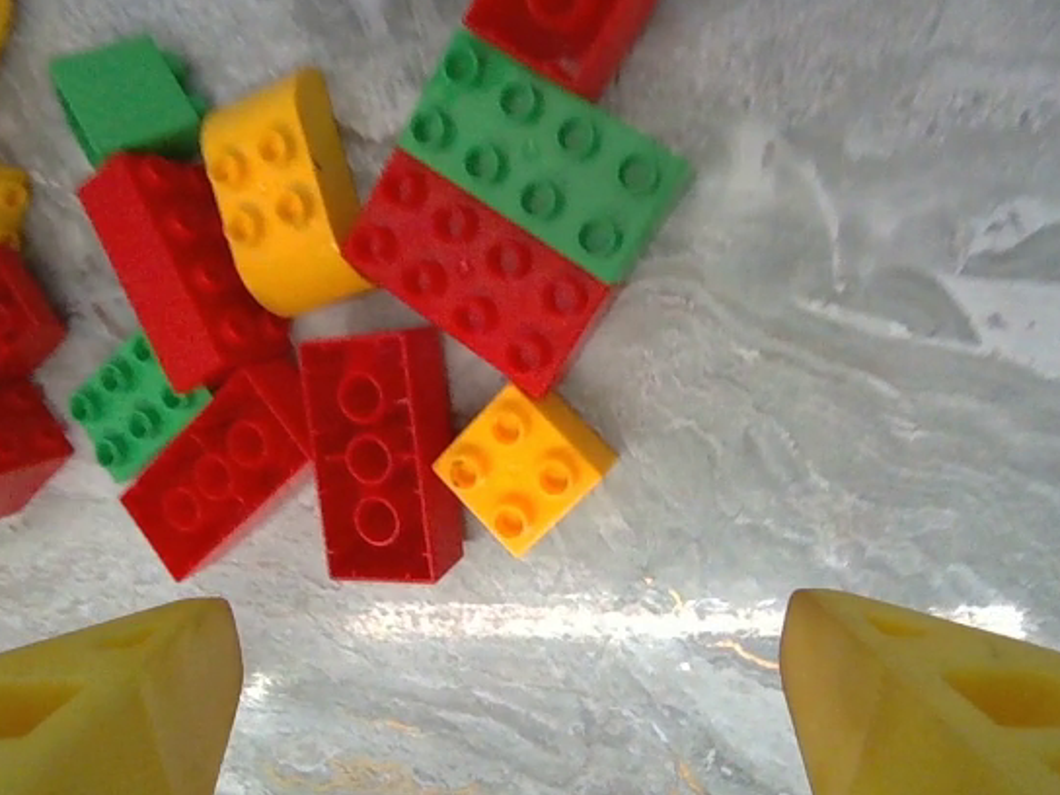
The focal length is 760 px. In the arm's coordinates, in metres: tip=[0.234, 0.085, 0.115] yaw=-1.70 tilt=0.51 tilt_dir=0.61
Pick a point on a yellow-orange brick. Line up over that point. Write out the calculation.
Yellow-orange brick: pixel (529, 458)
Going straight down, the gripper lands at: (657, 454)
Offset right in the image ~ -0.026 m
Offset up in the image ~ 0.002 m
Image right, in the arm's axes = (cos(yaw), sin(yaw)) = (cos(-1.70), sin(-1.70)) = (-0.129, -0.992)
Image up, in the arm's axes = (-sin(yaw), cos(yaw)) = (0.992, -0.129)
Move = offset right * image right + offset up * image up = -0.026 * (-0.129, -0.992) + 0.002 * (0.992, -0.129) = (0.005, 0.026) m
Target = tip + move = (0.234, 0.085) + (0.005, 0.026) = (0.239, 0.111) m
Distance to move = sqrt(0.005**2 + 0.026**2) = 0.026 m
Already lined up (within 0.02 m)? 0.026 >= 0.02, so no
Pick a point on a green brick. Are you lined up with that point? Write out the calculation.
Green brick: pixel (585, 182)
Going straight down, the gripper lands at: (657, 454)
Offset right in the image ~ -0.012 m
Offset up in the image ~ 0.066 m
Image right, in the arm's axes = (cos(yaw), sin(yaw)) = (cos(-1.70), sin(-1.70)) = (-0.129, -0.992)
Image up, in the arm's axes = (-sin(yaw), cos(yaw)) = (0.992, -0.129)
Move = offset right * image right + offset up * image up = -0.012 * (-0.129, -0.992) + 0.066 * (0.992, -0.129) = (0.067, 0.003) m
Target = tip + move = (0.234, 0.085) + (0.067, 0.003) = (0.301, 0.088) m
Distance to move = sqrt(0.067**2 + 0.003**2) = 0.067 m
Lined up (within 0.02 m)? 0.067 >= 0.02, so no
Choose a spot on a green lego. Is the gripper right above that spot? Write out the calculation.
Green lego: pixel (121, 94)
Going straight down, the gripper lands at: (657, 454)
Offset right in the image ~ -0.140 m
Offset up in the image ~ 0.098 m
Image right, in the arm's axes = (cos(yaw), sin(yaw)) = (cos(-1.70), sin(-1.70)) = (-0.129, -0.992)
Image up, in the arm's axes = (-sin(yaw), cos(yaw)) = (0.992, -0.129)
Move = offset right * image right + offset up * image up = -0.140 * (-0.129, -0.992) + 0.098 * (0.992, -0.129) = (0.115, 0.126) m
Target = tip + move = (0.234, 0.085) + (0.115, 0.126) = (0.349, 0.211) m
Distance to move = sqrt(0.115**2 + 0.126**2) = 0.171 m
Lined up (within 0.02 m)? 0.171 >= 0.02, so no
